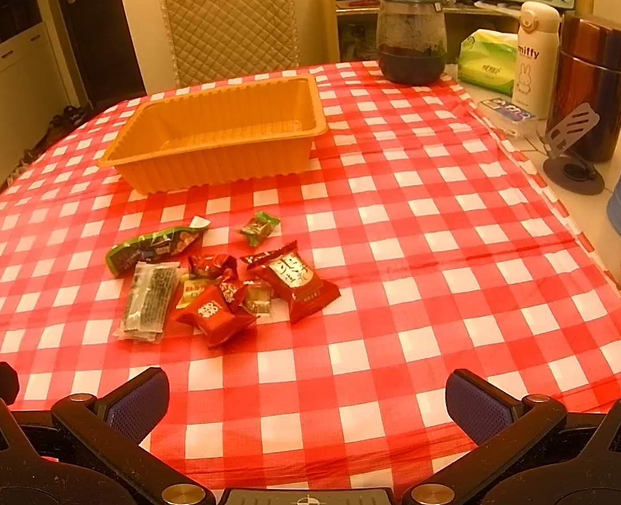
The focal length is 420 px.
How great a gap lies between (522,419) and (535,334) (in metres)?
0.28

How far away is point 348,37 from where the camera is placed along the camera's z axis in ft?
4.82

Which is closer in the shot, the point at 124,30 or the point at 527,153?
the point at 527,153

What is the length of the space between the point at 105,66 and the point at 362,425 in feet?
11.84

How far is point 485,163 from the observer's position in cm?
50.5

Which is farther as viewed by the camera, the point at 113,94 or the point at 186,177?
the point at 113,94

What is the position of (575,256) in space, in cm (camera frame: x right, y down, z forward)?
(26.7, 0.2, 36.9)

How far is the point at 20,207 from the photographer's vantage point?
1.804ft

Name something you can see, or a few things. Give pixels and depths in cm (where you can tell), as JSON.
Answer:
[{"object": "empty orange plastic tray", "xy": [127, 150]}, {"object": "white Miffy bottle", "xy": [533, 59], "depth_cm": 54.3}, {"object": "tissue pack", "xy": [485, 59], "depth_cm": 68.5}, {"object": "brown flask", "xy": [593, 82], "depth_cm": 44.1}, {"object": "long green packet", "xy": [153, 247], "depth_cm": 41.1}, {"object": "small green candy", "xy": [261, 228], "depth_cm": 43.3}]

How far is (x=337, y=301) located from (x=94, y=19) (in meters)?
3.48

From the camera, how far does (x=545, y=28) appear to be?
1.646 ft

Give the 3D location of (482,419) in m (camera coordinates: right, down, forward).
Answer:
(0.048, 0.046, 0.105)

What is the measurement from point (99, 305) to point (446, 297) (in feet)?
1.09

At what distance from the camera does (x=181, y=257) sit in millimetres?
428

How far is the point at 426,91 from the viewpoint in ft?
2.27

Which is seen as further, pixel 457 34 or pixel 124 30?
pixel 124 30

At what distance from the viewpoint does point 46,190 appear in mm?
581

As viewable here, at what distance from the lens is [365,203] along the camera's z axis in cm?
46.3
